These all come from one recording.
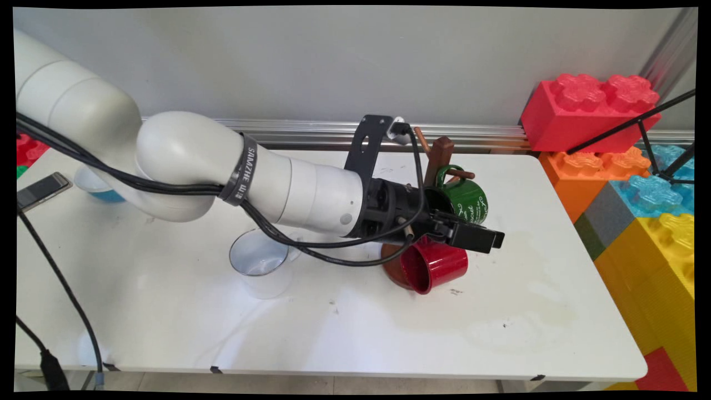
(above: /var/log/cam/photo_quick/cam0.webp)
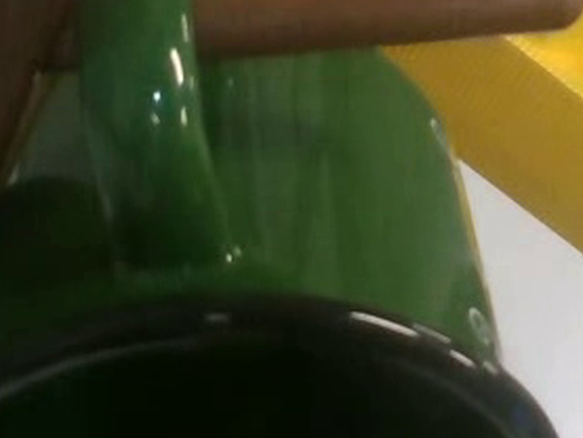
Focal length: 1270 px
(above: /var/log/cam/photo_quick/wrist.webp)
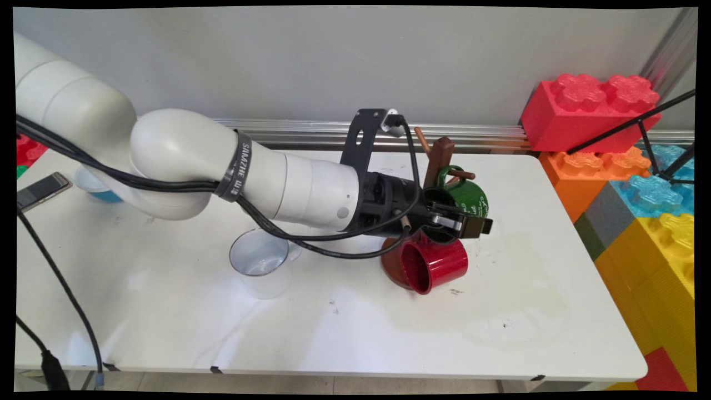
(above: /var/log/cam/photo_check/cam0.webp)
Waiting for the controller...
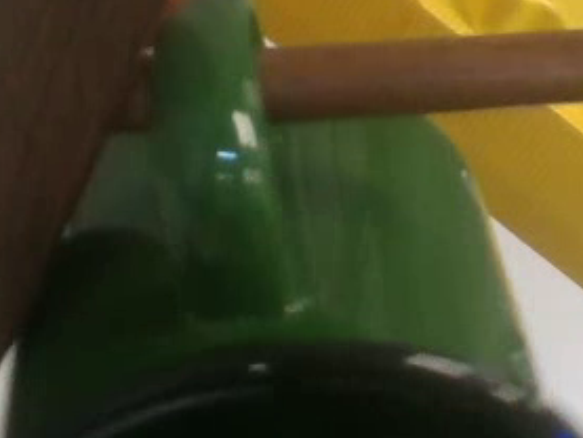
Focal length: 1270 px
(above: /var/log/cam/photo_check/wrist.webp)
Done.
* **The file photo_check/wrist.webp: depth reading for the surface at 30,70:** 0.142 meters
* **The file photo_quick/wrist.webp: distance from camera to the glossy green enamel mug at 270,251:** 0.146 meters
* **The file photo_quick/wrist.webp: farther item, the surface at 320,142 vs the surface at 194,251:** the surface at 320,142
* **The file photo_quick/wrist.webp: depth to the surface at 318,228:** 0.153 meters
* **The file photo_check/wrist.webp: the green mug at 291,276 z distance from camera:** 0.149 meters
